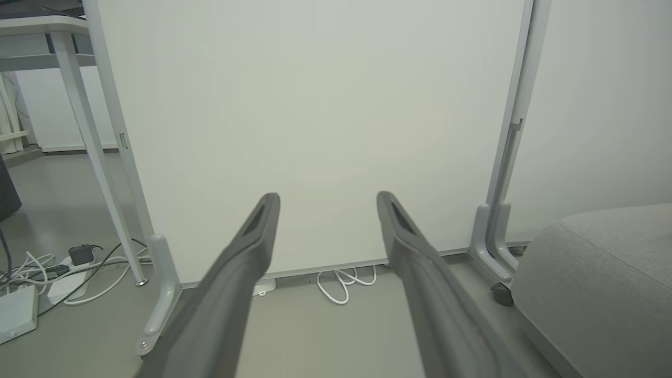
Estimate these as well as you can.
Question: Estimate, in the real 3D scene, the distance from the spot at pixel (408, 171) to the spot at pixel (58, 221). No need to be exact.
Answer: approx. 67 inches

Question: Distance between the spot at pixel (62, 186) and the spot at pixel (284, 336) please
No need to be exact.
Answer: approx. 79 inches

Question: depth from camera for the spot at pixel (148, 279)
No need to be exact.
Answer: approx. 34 inches

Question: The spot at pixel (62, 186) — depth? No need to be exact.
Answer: approx. 65 inches

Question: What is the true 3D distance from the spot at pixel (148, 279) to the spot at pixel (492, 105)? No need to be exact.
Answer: approx. 48 inches

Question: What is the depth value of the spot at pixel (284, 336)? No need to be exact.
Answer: approx. 26 inches

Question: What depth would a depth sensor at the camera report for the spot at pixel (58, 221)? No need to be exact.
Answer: approx. 48 inches

